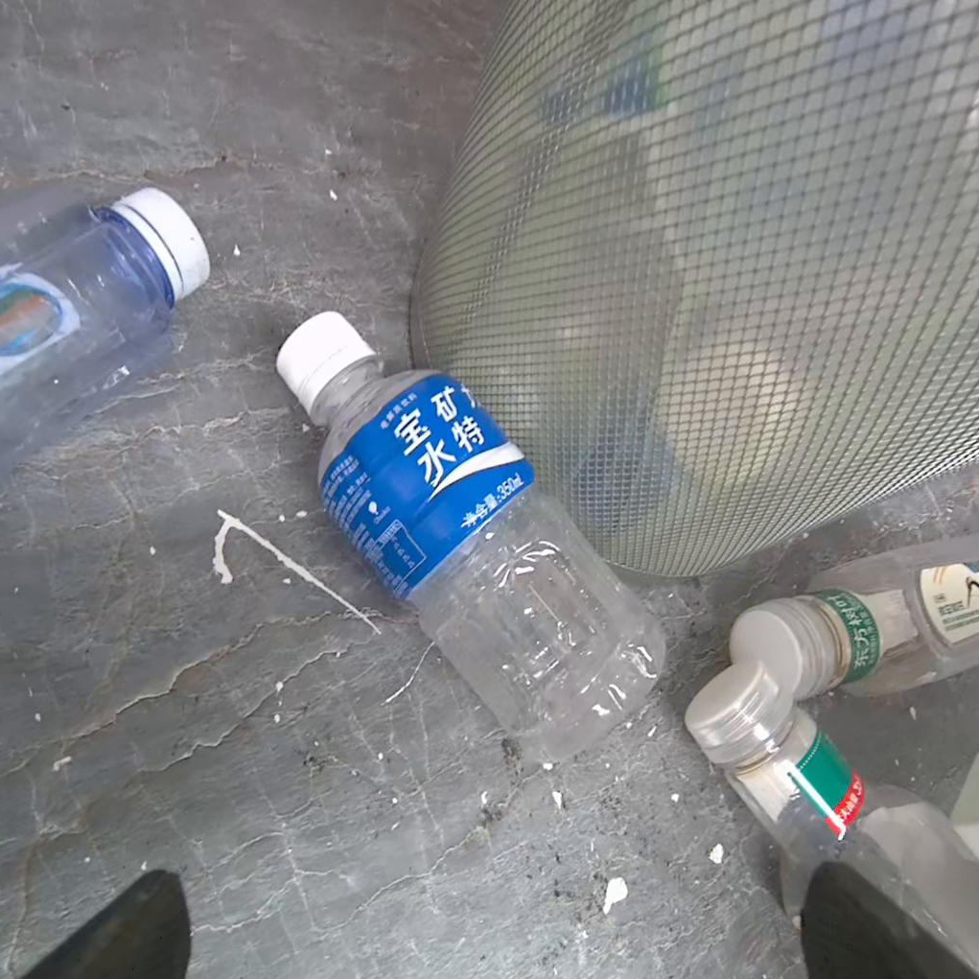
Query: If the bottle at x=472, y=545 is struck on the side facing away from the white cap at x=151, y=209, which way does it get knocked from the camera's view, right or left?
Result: Left.
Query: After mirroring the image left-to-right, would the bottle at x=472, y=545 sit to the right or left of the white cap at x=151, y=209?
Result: Left.
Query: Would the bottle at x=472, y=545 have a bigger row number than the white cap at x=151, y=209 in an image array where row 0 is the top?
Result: Yes.
